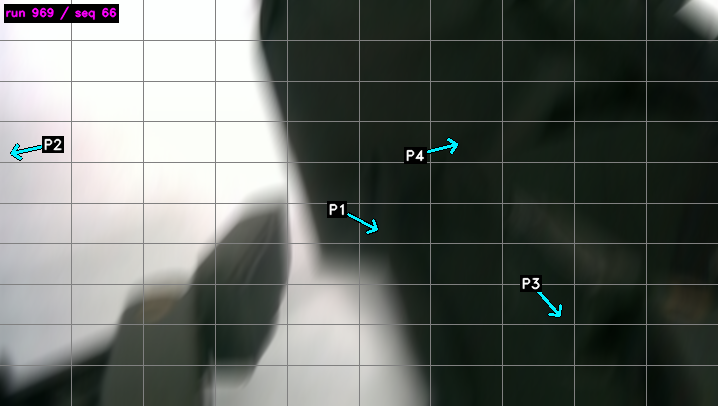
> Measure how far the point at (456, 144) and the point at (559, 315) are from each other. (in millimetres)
123 millimetres.
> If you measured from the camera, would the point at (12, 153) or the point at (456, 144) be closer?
The point at (12, 153).
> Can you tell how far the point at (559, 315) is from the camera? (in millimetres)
75 millimetres.
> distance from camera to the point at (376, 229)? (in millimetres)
154 millimetres.
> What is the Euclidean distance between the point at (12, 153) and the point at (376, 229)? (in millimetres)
134 millimetres.
